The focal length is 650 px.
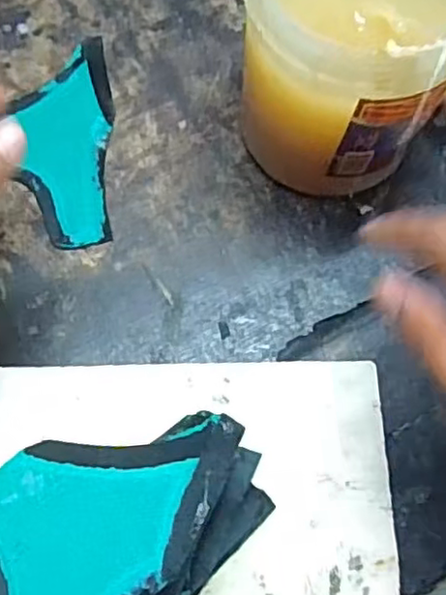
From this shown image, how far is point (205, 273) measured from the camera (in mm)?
398

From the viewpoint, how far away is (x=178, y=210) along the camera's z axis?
41.3 centimetres

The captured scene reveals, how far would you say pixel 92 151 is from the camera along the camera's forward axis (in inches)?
16.63

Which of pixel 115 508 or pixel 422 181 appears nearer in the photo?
pixel 115 508

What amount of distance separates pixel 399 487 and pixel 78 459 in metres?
0.186

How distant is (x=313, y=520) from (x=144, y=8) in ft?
1.174

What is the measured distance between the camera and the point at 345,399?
0.352m

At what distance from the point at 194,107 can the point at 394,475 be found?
0.262 metres

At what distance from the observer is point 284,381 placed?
0.353 metres

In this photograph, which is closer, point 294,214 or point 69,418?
point 69,418

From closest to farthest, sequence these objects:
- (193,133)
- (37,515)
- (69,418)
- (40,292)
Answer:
(37,515) → (69,418) → (40,292) → (193,133)

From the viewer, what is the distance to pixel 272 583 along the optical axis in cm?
31.0

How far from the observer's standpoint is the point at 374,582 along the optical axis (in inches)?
12.38

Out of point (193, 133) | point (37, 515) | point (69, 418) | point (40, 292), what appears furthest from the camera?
point (193, 133)

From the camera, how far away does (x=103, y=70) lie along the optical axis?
0.447 meters

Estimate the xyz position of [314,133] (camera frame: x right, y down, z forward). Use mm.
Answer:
(48, -86, 362)

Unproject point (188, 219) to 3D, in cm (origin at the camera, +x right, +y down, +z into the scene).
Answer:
(-2.2, -4.7, 41.0)

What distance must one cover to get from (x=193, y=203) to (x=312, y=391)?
14.2cm

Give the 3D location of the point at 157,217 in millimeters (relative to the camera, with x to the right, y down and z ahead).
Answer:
(-42, -48, 409)

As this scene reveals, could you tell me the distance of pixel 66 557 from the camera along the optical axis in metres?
0.239

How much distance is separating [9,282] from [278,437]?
0.185 metres

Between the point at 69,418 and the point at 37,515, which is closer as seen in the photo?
the point at 37,515
